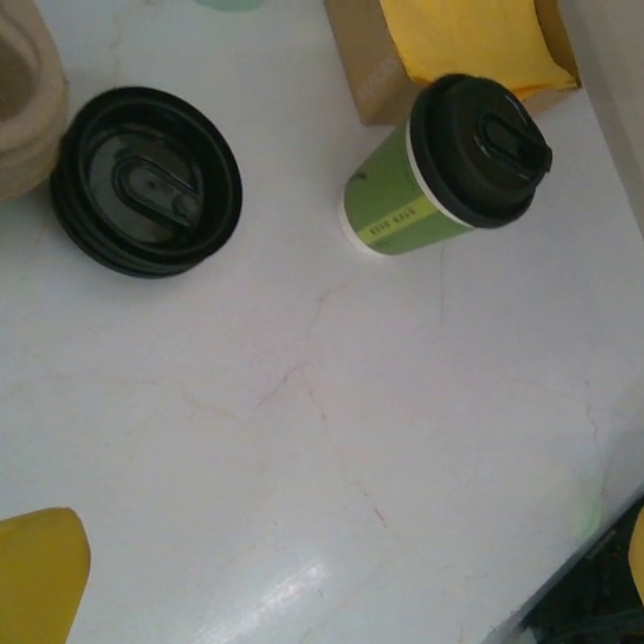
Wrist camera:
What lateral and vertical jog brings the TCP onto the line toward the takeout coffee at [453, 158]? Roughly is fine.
Shift 5 cm to the right and 3 cm up.
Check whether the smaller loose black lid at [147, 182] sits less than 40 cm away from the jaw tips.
Yes
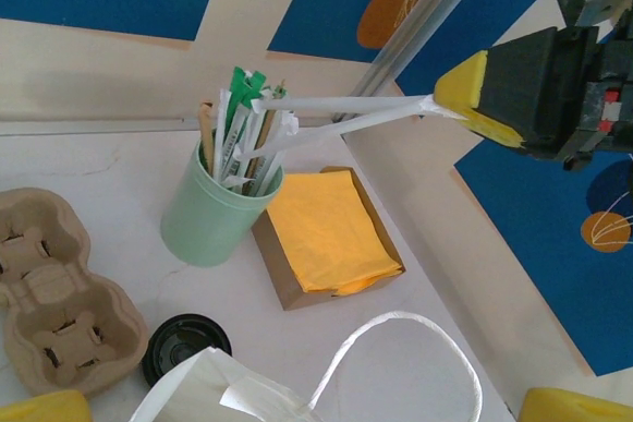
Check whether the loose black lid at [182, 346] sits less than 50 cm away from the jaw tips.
Yes
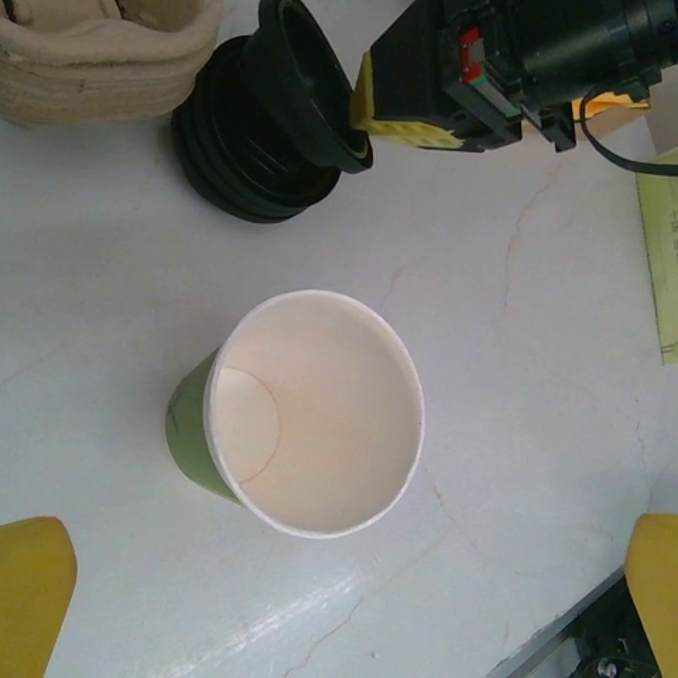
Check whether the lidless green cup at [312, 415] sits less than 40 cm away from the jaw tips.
Yes
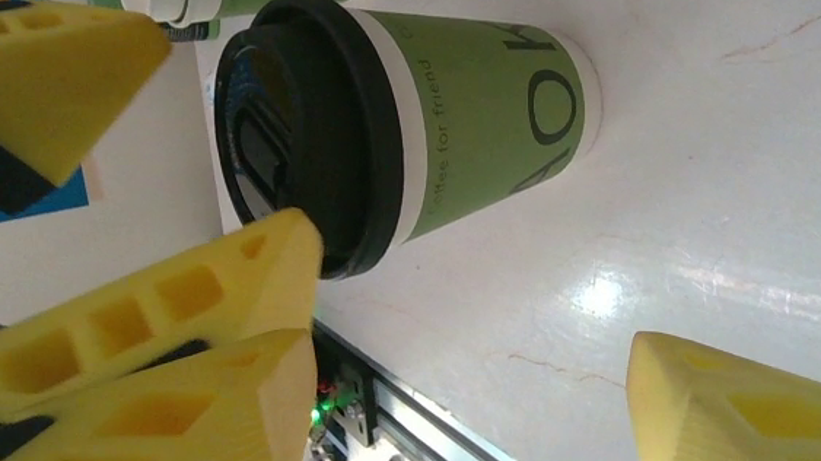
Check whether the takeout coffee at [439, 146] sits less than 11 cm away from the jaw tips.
Yes
